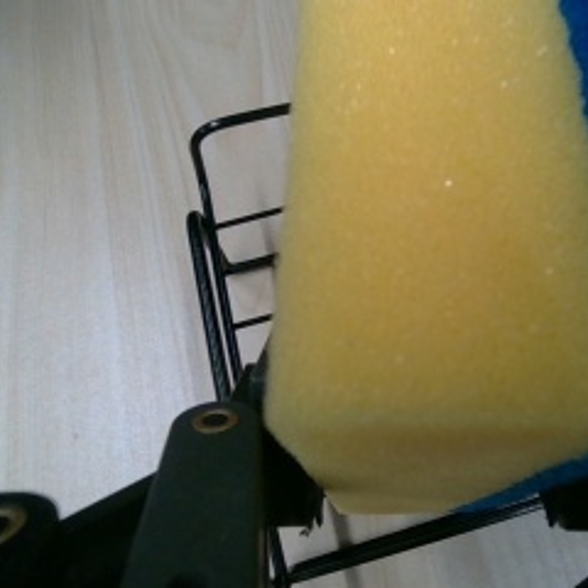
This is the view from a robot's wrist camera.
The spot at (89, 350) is 0 cm above the table.
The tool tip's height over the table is 8 cm.
